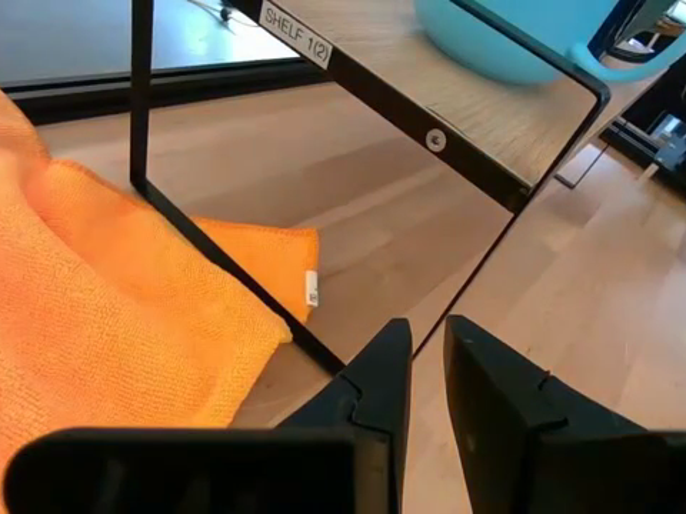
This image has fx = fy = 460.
I'm checking: the surface at (225, 86) further than 60 cm from the camera? Write 1 for yes and 0 for no.
0

Tell me how far into the scene the surface at (400, 36) sits, measured from the camera. Use a full sentence.
The image puts the surface at (400, 36) at a depth of 18.9 cm.

Next, the distance between the surface at (446, 449) and the surface at (142, 377). Use a full sentence.
The surface at (142, 377) lies at a distance from the surface at (446, 449) of about 15.1 cm.

Kindly provide the distance between the surface at (225, 86) and the surface at (609, 263). Use a full sentence.
The straight-line distance between the surface at (225, 86) and the surface at (609, 263) is 38.7 cm.

How much distance separates the camera from the surface at (609, 263)? Use a full sentence.
In this image, the depth of the surface at (609, 263) is roughly 42.6 cm.

So how far away from us is the surface at (322, 366) in this picture? Use a full sentence.
Looking through the camera, the surface at (322, 366) is about 24.7 cm away.

